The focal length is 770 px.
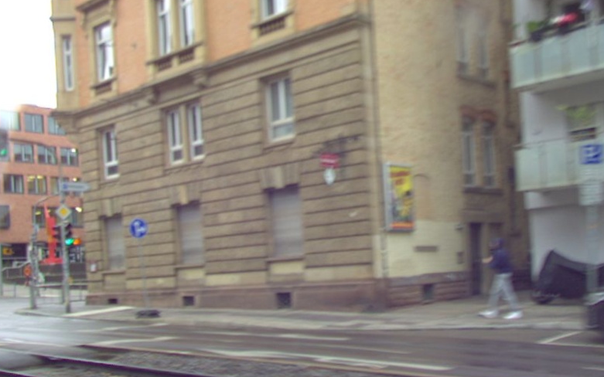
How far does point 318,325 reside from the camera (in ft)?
65.0

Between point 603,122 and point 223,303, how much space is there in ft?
40.3

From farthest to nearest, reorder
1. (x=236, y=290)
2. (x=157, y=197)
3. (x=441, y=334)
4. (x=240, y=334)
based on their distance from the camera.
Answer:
(x=157, y=197), (x=236, y=290), (x=240, y=334), (x=441, y=334)

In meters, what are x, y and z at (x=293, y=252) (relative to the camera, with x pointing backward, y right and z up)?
(-23.12, -0.26, -1.88)

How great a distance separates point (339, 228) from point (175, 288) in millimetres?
7574

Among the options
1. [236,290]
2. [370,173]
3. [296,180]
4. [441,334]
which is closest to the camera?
[441,334]

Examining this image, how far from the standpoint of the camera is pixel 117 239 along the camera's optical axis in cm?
2925

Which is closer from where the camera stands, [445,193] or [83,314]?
[445,193]

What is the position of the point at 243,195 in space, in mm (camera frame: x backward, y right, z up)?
(-24184, -1808, -207)

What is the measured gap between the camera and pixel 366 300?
2065 centimetres

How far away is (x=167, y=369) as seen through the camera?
39.5 feet

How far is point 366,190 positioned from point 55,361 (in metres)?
10.5

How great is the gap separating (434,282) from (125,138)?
12.7 metres

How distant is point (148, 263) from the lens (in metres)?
27.4

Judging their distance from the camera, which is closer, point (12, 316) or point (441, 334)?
point (441, 334)

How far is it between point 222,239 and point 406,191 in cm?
631

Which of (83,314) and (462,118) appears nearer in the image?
(462,118)

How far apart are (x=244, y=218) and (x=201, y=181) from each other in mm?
2394

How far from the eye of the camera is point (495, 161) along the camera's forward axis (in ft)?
87.8

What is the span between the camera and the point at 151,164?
89.8 ft

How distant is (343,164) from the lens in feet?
70.8

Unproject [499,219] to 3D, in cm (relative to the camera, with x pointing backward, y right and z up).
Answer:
(-2608, 664, -104)

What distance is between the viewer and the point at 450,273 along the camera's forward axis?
23.6 meters
